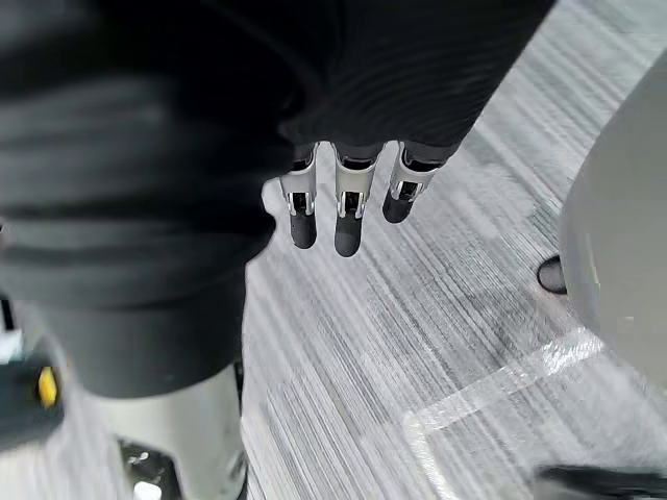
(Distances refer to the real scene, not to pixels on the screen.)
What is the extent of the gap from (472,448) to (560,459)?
0.120 metres

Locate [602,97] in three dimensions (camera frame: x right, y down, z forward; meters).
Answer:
(0.422, -0.253, 0.471)

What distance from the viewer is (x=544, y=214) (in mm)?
497

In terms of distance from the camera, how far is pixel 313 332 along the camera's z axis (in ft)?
2.259

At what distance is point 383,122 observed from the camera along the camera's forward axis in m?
0.076

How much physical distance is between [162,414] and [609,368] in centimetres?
59.3

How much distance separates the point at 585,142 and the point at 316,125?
23.23 inches

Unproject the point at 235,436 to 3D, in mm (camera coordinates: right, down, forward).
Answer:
(-21, 40, 73)

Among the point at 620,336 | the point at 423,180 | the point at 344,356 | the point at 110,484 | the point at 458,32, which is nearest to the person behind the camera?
the point at 458,32

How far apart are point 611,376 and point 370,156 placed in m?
0.541

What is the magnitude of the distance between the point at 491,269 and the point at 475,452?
30.3 centimetres

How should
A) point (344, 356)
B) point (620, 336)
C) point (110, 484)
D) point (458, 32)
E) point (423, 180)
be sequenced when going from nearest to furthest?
point (458, 32)
point (423, 180)
point (620, 336)
point (344, 356)
point (110, 484)

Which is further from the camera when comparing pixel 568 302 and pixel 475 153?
pixel 475 153

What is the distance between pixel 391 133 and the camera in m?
0.082

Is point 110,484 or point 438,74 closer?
point 438,74

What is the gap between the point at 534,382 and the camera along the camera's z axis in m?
0.488

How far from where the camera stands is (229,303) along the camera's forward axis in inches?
2.42

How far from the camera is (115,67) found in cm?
3.7

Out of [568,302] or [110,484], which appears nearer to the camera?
[568,302]

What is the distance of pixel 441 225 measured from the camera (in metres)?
0.571

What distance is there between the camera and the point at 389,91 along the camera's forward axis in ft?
0.219

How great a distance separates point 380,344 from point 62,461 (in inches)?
59.30

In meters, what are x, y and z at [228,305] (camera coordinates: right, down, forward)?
(-0.019, 0.008, 0.061)
